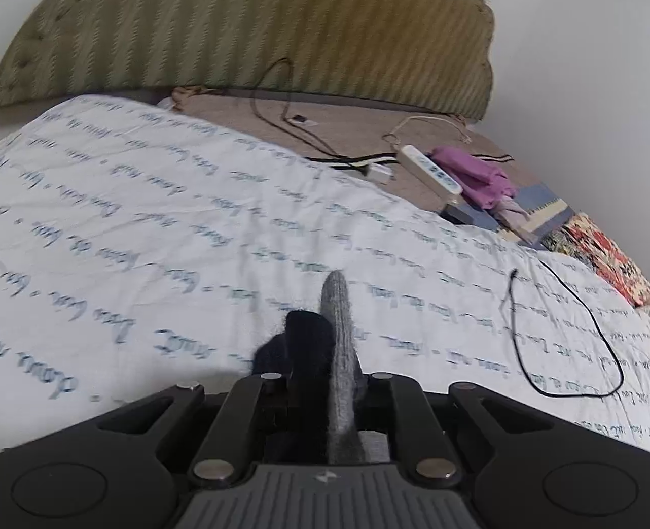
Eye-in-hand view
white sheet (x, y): 102,234
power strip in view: Yes.
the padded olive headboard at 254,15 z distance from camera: 27.0 inches.
